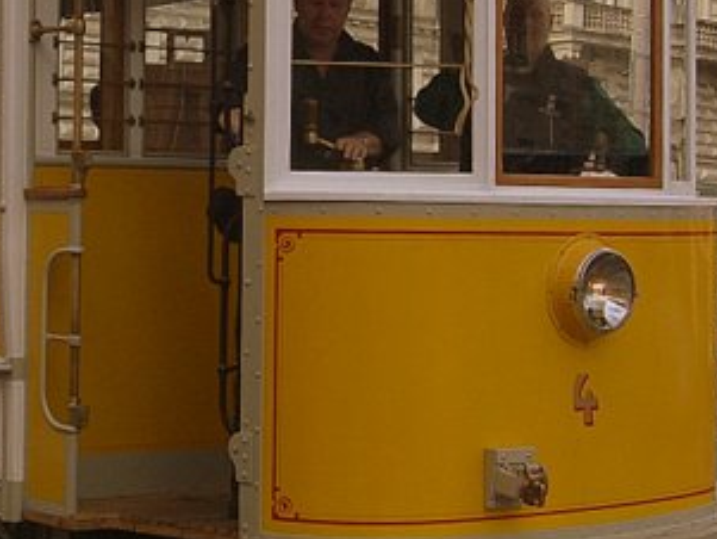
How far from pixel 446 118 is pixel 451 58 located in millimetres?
210

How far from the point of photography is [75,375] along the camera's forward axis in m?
6.50

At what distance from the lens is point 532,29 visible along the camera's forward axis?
6163 mm

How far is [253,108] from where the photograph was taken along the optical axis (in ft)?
19.6

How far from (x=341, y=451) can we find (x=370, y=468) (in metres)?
0.10

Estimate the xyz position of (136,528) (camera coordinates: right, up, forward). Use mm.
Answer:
(-745, -871, 6248)

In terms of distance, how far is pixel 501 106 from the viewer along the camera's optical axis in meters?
6.08

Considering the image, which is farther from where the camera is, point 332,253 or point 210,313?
point 210,313

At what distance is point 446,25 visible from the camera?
20.1 ft

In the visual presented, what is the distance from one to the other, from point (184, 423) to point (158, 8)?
5.12 ft

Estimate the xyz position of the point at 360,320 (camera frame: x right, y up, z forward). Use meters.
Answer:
(0.01, -0.16, 5.78)

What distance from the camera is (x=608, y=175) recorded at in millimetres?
6341

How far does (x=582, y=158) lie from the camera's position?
6296 mm

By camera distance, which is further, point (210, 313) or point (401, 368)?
point (210, 313)

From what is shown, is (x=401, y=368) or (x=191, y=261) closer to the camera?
(x=401, y=368)

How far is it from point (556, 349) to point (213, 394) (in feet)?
4.75

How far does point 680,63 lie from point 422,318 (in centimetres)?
154

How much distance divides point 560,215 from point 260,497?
132 centimetres

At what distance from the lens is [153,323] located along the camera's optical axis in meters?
6.76

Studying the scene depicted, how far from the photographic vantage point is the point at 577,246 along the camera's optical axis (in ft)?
20.0

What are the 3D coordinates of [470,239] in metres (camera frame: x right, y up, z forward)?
(0.35, 0.09, 5.88)
